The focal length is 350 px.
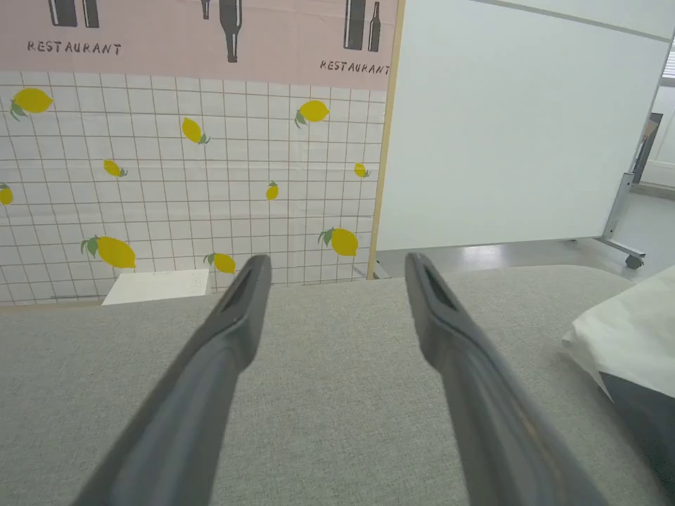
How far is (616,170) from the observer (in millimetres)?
1410

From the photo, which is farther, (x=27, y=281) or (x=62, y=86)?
(x=27, y=281)

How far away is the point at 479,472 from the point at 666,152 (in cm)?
359.2

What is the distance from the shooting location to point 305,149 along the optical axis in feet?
2.856

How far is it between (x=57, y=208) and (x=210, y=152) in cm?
38.5

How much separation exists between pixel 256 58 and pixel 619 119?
1373 millimetres

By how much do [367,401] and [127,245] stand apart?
2.651 feet

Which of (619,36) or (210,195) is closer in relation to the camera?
(210,195)

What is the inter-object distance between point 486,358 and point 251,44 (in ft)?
2.769

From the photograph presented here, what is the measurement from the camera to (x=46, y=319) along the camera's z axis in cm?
37.8

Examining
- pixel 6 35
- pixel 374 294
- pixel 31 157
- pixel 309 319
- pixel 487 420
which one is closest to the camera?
pixel 487 420

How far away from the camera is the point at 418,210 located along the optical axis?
1235 millimetres

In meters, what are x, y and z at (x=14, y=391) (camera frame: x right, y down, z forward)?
(-0.280, 0.121, 0.282)

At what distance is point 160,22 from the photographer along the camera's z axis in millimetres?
674

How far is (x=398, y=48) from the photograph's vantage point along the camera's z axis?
32.39 inches

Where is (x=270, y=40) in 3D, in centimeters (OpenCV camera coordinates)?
(-15.0, -47.4, 74.4)

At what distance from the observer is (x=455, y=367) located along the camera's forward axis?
0.089 metres

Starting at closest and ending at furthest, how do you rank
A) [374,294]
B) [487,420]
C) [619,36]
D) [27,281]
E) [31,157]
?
[487,420], [374,294], [31,157], [27,281], [619,36]

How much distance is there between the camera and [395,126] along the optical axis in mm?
1076

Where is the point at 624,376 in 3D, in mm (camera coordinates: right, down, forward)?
(248, 107, 302)

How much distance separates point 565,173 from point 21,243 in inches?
69.30

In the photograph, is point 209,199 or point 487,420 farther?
point 209,199

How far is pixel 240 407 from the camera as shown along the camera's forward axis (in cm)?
28.5
